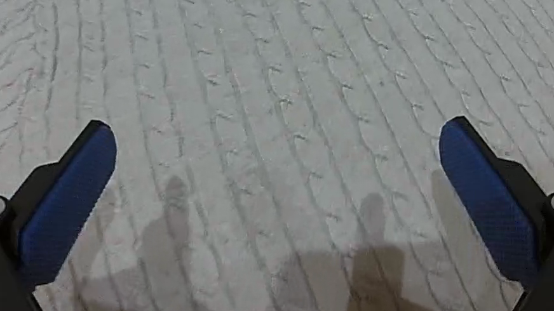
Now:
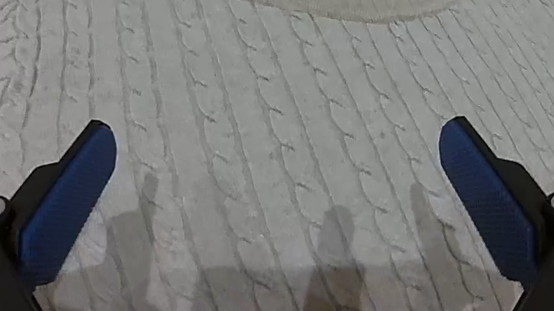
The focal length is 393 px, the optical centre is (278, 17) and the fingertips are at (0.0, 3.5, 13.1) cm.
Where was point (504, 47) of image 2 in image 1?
out of view
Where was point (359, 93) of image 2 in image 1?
[357, 45]
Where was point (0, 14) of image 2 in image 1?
[22, 15]
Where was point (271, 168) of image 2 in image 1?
[271, 122]
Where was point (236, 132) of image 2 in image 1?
[236, 91]
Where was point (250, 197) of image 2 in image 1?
[251, 151]
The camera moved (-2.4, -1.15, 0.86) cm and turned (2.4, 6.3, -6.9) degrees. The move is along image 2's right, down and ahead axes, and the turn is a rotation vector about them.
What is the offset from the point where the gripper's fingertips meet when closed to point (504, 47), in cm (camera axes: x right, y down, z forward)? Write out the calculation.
Same point in image 1: out of view, so can't triangulate
Depth by eye: about 23.3 cm
Right of the camera: about 15.2 cm
Down from the camera: about 2.0 cm
Offset = (right, down, depth) - fingertips = (15.2, 2.0, 23.3) - (0.0, 3.5, 13.1) = (15.2, -1.5, 10.2) cm
Between the fingers? no
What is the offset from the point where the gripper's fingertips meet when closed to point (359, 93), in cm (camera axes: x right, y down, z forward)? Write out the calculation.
Same point in image 1: (357, 45)
Lens distortion: small
Corrected for the turn = (357, 45) rotated by (-2.4, -6.3, 6.9) degrees = (308, 68)
Disparity in x = 308 - 359 = -51 px
Pixels from centre = 308 - 278 = 30 px
Depth = (focal length * move right - pixels from centre * move ahead) / disparity = (393 * (-2.4) - 30 * 0.86) / (-51) = (-943.2 - 25.8) / (-51) = -969 / (-51) = 19.0 cm
Right of the camera: about 4.0 cm
Down from the camera: about 3.8 cm
Offset = (right, down, depth) - fingertips = (4.0, 3.8, 19.0) - (0.0, 3.5, 13.1) = (4.0, 0.3, 5.9) cm
Between the fingers? no
